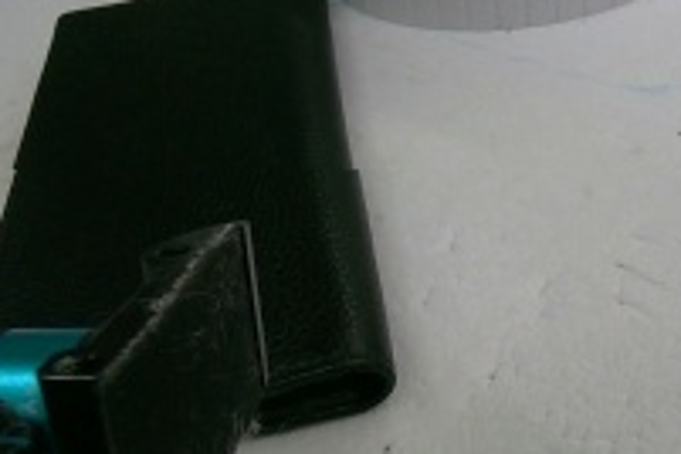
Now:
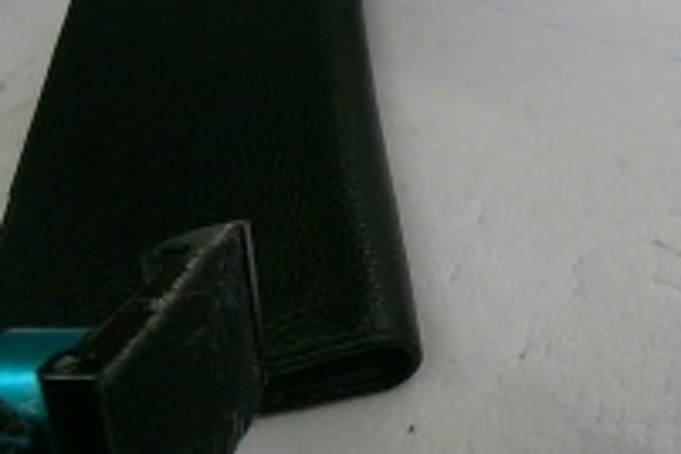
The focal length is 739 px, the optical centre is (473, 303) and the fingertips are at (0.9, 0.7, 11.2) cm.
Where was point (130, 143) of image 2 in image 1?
[112, 181]
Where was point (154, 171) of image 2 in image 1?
[135, 206]
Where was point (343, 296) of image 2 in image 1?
[319, 323]
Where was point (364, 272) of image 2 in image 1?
[339, 300]
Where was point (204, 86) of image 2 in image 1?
[182, 125]
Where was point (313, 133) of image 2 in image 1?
[287, 168]
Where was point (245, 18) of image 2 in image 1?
[220, 59]
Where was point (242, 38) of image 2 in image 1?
[217, 78]
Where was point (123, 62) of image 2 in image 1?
[103, 103]
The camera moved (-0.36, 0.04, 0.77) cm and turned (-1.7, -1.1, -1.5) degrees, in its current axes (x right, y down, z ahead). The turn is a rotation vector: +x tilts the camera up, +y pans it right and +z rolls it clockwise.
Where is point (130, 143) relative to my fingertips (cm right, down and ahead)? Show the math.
Same point in image 1: (112, 181)
Lens distortion: small
With the camera's turn undone = (112, 181) rotated by (1.7, 1.1, 1.5) degrees = (131, 150)
Disparity in y = 150 − 143 = 7 px, too small to triangulate
Depth ≈ 18.5 cm
Right of the camera = (x − centre x) × depth ÷ focal length = (130 − 473) × 18.5 ÷ 739 = -8.6 cm
Down from the camera = (y − centre y) × depth ÷ focal length = (143 − 303) × 18.5 ÷ 739 = -4.0 cm
From the fingertips = (right, down, depth) − fingertips = (-8.6, -4.0, 18.5) − (0.9, 0.7, 11.2) = (-9.5, -4.7, 7.3) cm
Between the fingers? no
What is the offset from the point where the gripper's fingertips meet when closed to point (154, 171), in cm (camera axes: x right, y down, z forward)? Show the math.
Same point in image 1: (135, 206)
Lens distortion: small
With the camera's turn undone = (135, 206) rotated by (1.7, 1.1, 1.5) degrees = (153, 176)
Disparity in y = 176 − 171 = 5 px, too small to triangulate
Depth ≈ 17.7 cm
Right of the camera = (x − centre x) × depth ÷ focal length = (154 − 473) × 17.7 ÷ 739 = -7.6 cm
Down from the camera = (y − centre y) × depth ÷ focal length = (171 − 303) × 17.7 ÷ 739 = -3.2 cm
From the fingertips = (right, down, depth) − fingertips = (-7.6, -3.2, 17.7) − (0.9, 0.7, 11.2) = (-8.5, -3.9, 6.5) cm
Between the fingers? no
